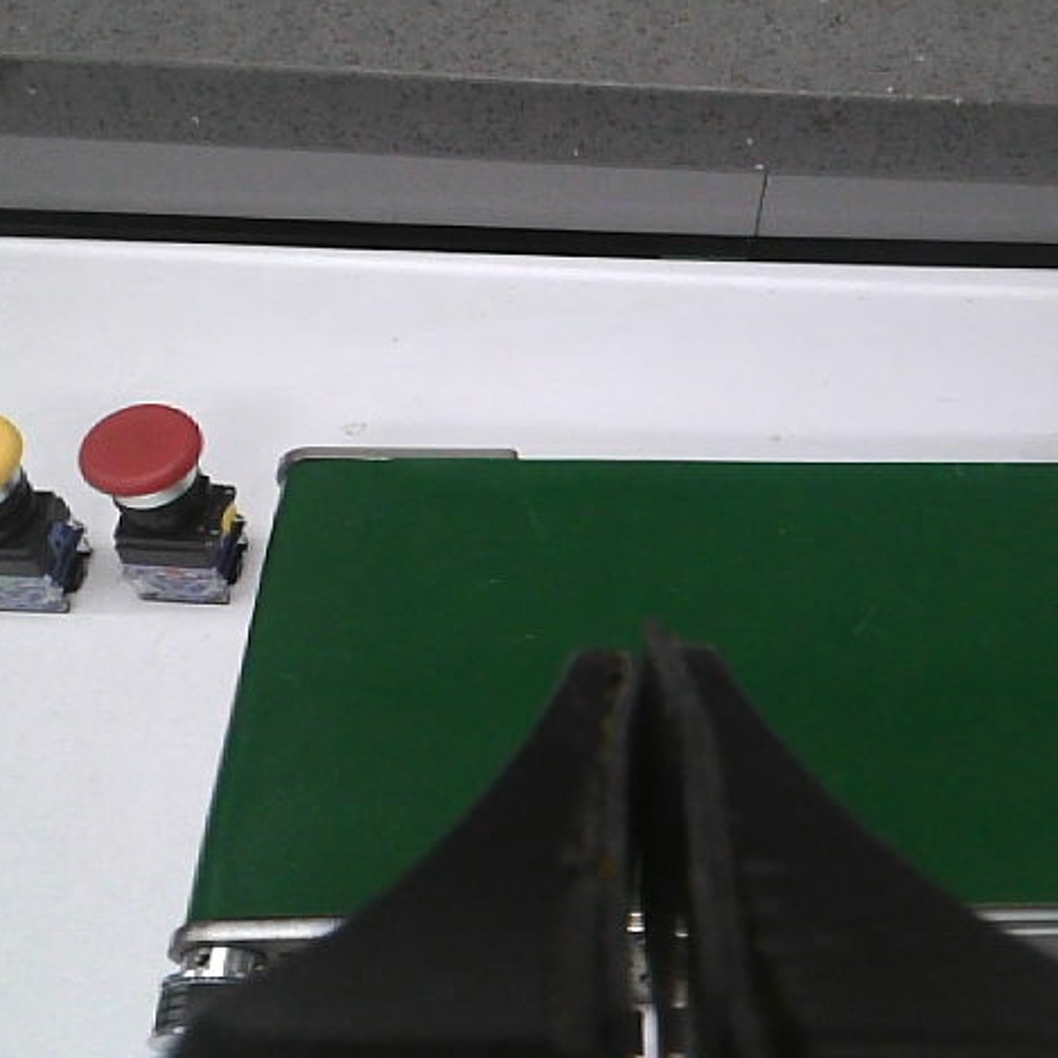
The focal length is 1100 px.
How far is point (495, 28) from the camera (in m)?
0.494
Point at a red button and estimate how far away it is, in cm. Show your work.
Pixel: (145, 447)
Opposite edges: (82, 450), (201, 450)
Size in pixels = 201 − 82 = 119 px
Actual size ≈ 3.7 cm
Depth = focal length × actual size / size in pixels = 1100 × 3.7 / 119 = 34.2 cm
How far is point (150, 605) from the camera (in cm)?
40.6
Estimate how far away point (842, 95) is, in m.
0.476
